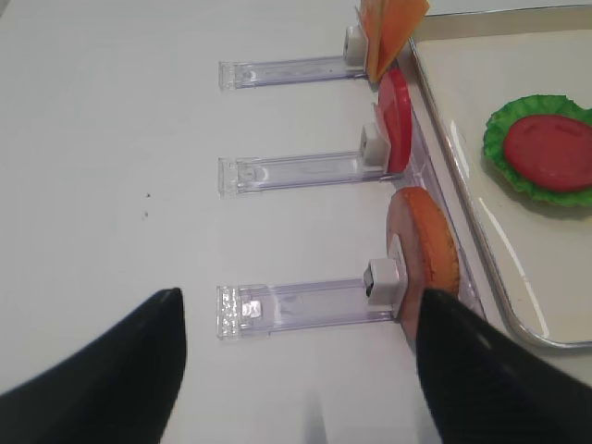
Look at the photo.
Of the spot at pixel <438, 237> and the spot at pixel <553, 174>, the spot at pixel <438, 237> is higher.
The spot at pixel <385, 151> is 3.2cm above the table.
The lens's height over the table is 31.4cm.
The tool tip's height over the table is 19.9cm.
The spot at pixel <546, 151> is 3.2cm above the table.
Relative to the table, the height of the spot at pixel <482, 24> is 1.6cm.
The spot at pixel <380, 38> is 4.8cm above the table.
